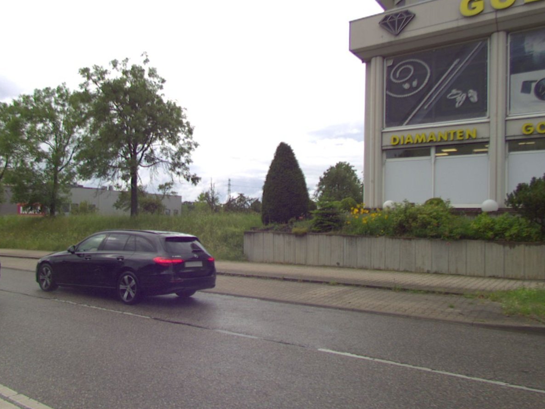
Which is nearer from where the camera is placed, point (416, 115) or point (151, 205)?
point (416, 115)

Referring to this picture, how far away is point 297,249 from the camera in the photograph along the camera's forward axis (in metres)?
18.2

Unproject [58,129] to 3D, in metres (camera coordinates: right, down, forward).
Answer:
(-14.88, -5.09, 30.25)

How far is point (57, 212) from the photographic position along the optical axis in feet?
108

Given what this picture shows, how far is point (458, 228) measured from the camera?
15.4 meters

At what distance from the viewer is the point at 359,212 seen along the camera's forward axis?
19554 mm

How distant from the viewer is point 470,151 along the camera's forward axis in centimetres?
2326

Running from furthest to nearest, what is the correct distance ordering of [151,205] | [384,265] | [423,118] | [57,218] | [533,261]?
1. [151,205]
2. [57,218]
3. [423,118]
4. [384,265]
5. [533,261]

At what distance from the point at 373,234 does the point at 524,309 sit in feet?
27.0

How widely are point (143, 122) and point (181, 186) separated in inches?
179

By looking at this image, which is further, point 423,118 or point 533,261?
point 423,118

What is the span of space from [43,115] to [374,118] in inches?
884

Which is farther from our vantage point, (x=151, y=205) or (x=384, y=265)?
(x=151, y=205)

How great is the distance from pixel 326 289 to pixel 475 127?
1243cm

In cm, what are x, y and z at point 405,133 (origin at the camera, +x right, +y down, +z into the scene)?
(589, -311, 2175)

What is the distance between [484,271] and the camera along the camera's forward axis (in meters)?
14.9

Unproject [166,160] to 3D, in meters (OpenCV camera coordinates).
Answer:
(-6.72, -2.73, 28.46)

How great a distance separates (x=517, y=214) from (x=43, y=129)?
90.6 ft

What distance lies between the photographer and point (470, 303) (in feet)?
32.7

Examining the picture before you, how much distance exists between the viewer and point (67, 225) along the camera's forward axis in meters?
30.0

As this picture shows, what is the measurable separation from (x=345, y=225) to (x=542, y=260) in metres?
6.43

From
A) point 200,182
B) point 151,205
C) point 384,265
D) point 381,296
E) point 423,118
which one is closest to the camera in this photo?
point 381,296

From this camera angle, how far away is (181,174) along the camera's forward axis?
26.4 meters
